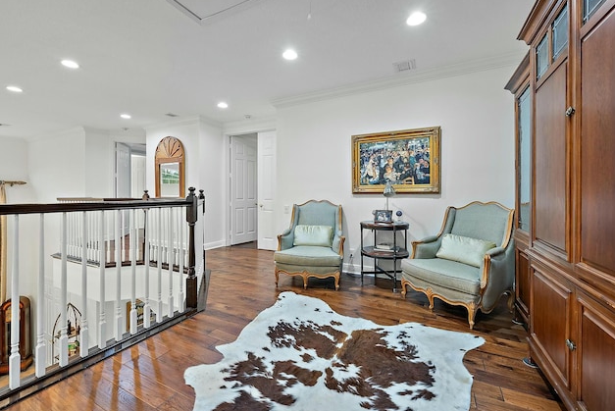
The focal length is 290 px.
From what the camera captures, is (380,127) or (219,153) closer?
(380,127)

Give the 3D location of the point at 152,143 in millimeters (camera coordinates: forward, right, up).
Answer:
(6163, -3361, 1341)

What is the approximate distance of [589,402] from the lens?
45.9 inches

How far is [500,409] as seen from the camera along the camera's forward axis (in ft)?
4.74

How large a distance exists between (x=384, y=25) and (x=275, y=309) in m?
2.77

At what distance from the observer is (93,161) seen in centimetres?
644

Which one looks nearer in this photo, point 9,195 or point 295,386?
point 295,386

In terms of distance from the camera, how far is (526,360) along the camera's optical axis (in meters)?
1.86

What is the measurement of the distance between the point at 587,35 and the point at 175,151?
6042mm

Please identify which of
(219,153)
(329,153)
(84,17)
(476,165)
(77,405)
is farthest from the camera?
(219,153)

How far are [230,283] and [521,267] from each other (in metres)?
2.99

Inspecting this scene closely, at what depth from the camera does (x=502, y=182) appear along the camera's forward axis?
10.5 ft

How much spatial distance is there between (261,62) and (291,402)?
3.22 meters

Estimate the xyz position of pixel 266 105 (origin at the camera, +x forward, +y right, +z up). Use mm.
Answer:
(4804, -695, 1690)

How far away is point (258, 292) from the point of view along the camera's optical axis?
316 cm

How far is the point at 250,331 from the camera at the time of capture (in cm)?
223

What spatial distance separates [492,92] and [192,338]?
3.88 m

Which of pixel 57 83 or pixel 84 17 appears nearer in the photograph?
pixel 84 17

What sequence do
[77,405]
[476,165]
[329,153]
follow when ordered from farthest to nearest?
[329,153] → [476,165] → [77,405]

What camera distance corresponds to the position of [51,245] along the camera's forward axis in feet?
20.1

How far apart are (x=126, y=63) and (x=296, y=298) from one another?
3.27 meters

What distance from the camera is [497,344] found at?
2.09m

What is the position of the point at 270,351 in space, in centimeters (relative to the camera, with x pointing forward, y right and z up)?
(194, -25, -99)
